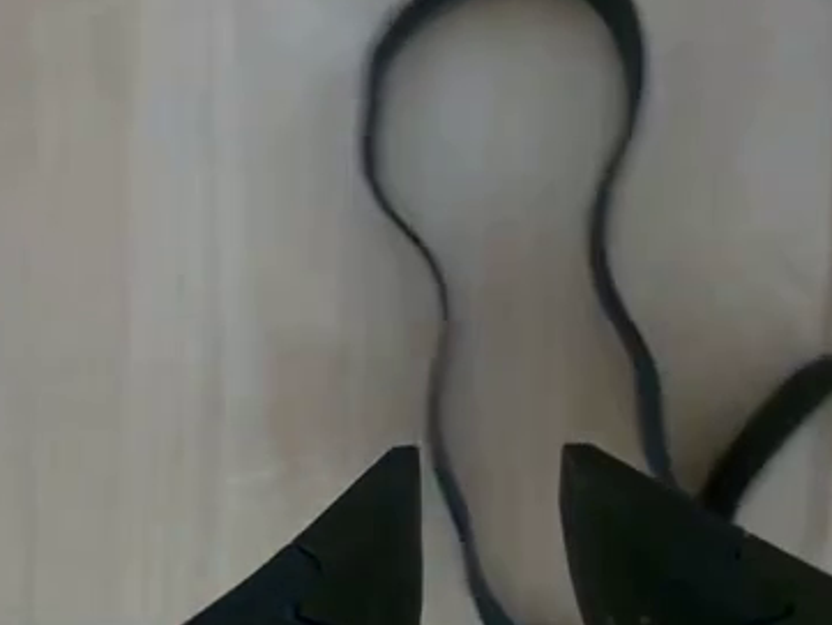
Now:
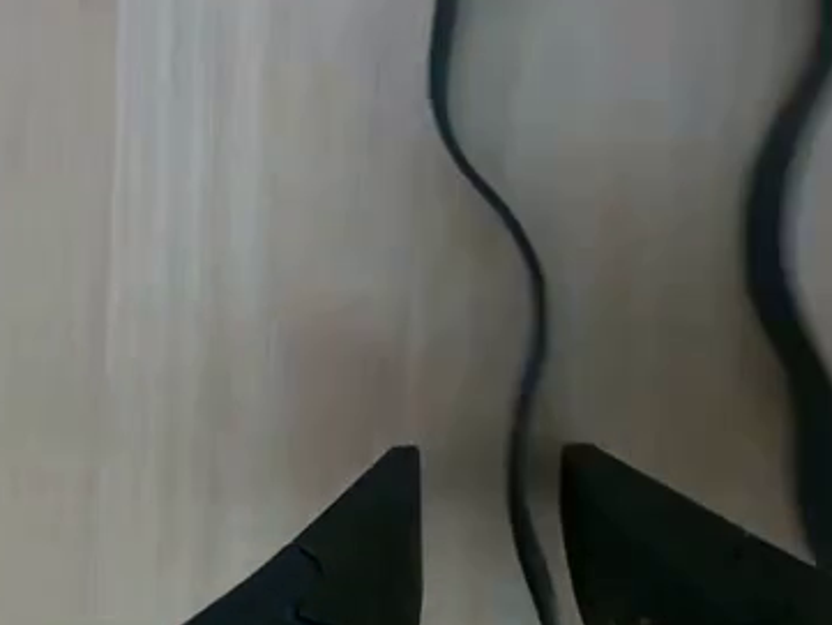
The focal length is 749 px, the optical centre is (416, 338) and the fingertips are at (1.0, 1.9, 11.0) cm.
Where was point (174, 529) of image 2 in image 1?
[183, 496]
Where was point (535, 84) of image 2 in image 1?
[437, 156]
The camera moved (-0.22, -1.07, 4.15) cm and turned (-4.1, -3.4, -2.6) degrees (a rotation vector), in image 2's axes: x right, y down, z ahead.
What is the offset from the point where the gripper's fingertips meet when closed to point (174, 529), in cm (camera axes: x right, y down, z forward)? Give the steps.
In image 1: (183, 496)
Lens distortion: small
Without the rotation = (183, 496) rotated by (4.1, 3.4, 2.6) degrees = (228, 429)
Disparity in y = 429 - 529 = -100 px
Pixels from centre = 429 - 338 = 91 px
Depth = (focal length × move down - pixels from centre × move ahead) / disparity = (749 × (-1.07) - 91 × 4.15) / (-100) = (-801.43 - 377.65) / (-100) = -1179.08 / (-100) = 11.8 cm
Right of the camera = (x - centre x) × depth / focal length = (174 - 416) × 11.8 / 749 = -3.8 cm
Down from the camera = (y - centre y) × depth / focal length = (529 - 338) × 11.8 / 749 = 3.0 cm
From the fingertips = (right, down, depth) - fingertips = (-3.8, 3.0, 11.8) - (1.0, 1.9, 11.0) = (-4.8, 1.1, 0.8) cm
Would the fingertips close on that exact spot? maybe
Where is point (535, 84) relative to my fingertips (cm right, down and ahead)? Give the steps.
In image 1: (437, 156)
Lens distortion: small
Without the rotation = (437, 156) rotated by (4.1, 3.4, 2.6) degrees = (492, 100)
Disparity in x = 492 - 535 = -43 px
Pixels from centre = 492 - 416 = 76 px
Depth = (focal length × move right - pixels from centre × move ahead) / disparity = (749 × (-0.22) - 76 × 4.15) / (-43) = (-164.78 - 315.4) / (-43) = -480.18 / (-43) = 11.2 cm
Right of the camera = (x - centre x) × depth / focal length = (535 - 416) × 11.2 / 749 = 1.8 cm
Down from the camera = (y - centre y) × depth / focal length = (84 - 338) × 11.2 / 749 = -3.8 cm
From the fingertips = (right, down, depth) - fingertips = (1.8, -3.8, 11.2) - (1.0, 1.9, 11.0) = (0.8, -5.7, 0.2) cm
Would the fingertips close on that exact spot? no
